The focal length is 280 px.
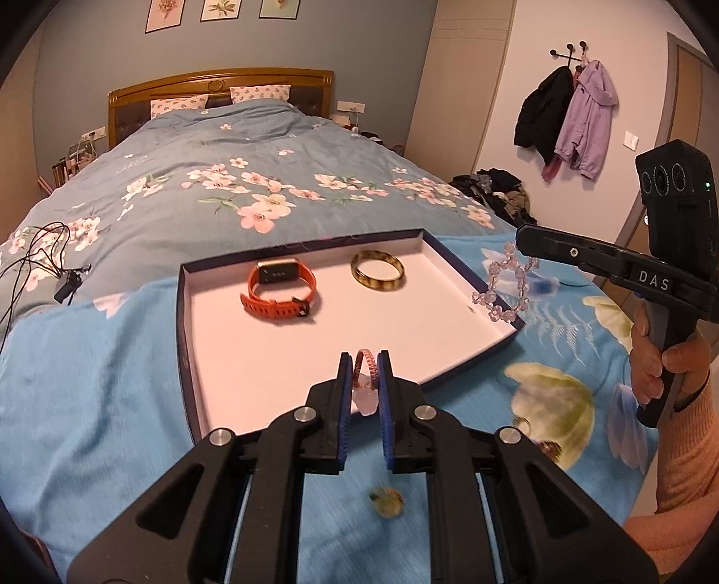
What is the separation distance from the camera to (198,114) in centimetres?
125.6

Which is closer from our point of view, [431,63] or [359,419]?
[359,419]

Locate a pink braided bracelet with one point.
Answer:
(365, 364)

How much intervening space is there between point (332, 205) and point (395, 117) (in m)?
2.190

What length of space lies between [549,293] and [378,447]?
0.350 m

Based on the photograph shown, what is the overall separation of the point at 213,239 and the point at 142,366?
287mm

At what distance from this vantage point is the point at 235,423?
15.9cm

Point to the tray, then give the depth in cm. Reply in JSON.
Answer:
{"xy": [189, 315], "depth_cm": 21.4}

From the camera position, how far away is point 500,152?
5.169ft

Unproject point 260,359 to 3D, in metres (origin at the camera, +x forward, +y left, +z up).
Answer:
(0.204, 0.080, -0.055)

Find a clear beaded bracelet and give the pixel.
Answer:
[508,288]

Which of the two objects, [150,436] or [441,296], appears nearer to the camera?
[150,436]

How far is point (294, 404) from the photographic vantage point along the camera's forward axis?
0.181m

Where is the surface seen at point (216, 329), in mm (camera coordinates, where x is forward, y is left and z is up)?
(215, 127, -35)

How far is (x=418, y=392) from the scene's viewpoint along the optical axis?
0.300ft

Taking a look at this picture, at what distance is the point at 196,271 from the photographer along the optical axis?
0.236 metres

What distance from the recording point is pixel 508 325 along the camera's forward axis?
26.3cm

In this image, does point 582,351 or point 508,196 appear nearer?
point 582,351

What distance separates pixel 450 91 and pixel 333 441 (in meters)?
2.496

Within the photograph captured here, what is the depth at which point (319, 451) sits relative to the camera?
0.068m
